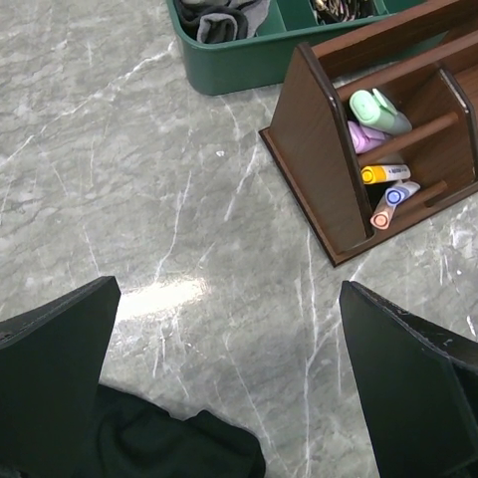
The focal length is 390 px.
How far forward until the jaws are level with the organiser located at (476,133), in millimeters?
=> 164 millimeters
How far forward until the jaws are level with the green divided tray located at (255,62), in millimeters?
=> 258 millimeters
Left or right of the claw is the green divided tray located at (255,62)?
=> right
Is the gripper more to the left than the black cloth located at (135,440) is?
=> no
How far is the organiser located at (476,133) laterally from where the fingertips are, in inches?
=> 6.9 inches right
